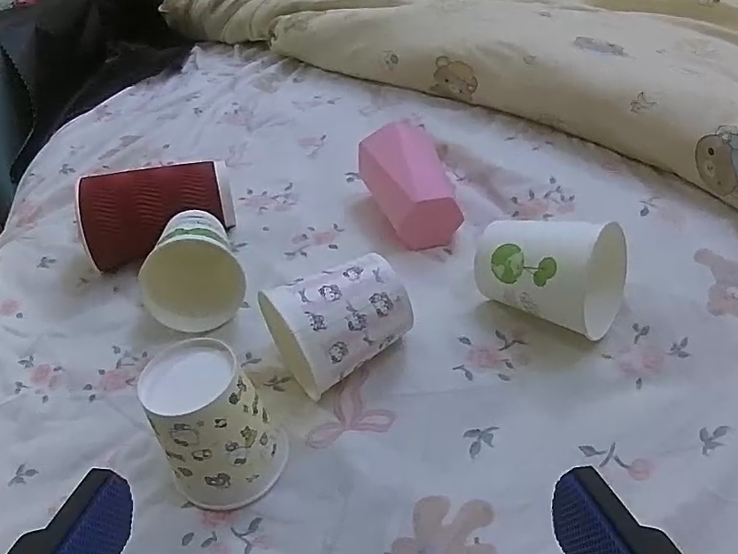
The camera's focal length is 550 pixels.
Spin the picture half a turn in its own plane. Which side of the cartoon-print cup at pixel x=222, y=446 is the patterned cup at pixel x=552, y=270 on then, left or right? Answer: Left.
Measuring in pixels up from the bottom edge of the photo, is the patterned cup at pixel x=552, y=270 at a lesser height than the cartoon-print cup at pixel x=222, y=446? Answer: No.
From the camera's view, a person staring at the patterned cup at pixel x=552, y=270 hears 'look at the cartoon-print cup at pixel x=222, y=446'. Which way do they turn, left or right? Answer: Left.
